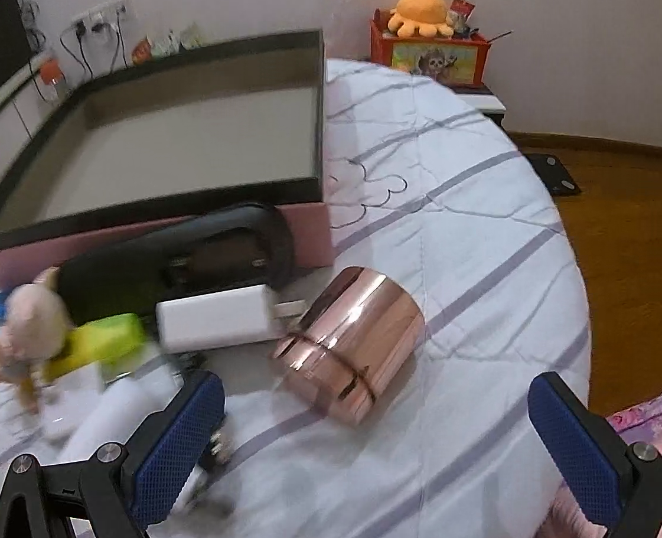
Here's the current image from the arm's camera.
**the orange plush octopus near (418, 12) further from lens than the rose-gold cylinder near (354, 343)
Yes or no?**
yes

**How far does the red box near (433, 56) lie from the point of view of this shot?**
Its depth is about 87.4 cm.

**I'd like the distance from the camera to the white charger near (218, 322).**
Approximately 14.7 cm.

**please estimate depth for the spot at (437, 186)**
I'd say 22.9 cm.

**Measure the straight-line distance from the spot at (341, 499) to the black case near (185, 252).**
They're about 12.7 cm apart.

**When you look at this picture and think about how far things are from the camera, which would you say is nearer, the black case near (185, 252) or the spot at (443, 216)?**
Closer: the black case near (185, 252)

